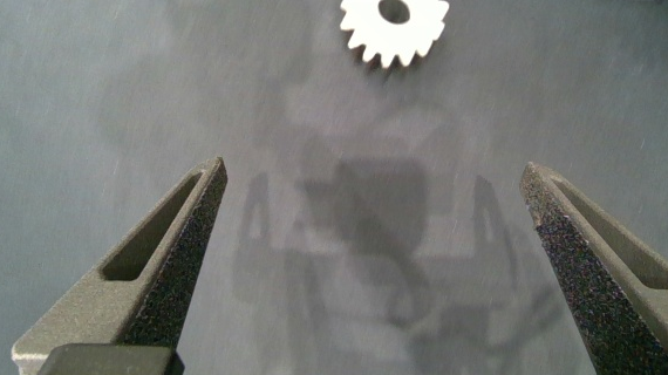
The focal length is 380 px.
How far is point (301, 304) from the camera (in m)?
0.185
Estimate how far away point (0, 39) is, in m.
0.184
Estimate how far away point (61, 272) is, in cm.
18.5
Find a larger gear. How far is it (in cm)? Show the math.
Position in the image: (395, 7)
Endpoints: (342, 20), (442, 20)
Apparent size = 442 − 342 = 100 px
Real size ≈ 4.2 cm
Depth = focal length × real size ÷ apparent size = 380 × 4.2 ÷ 100 = 16.0 cm
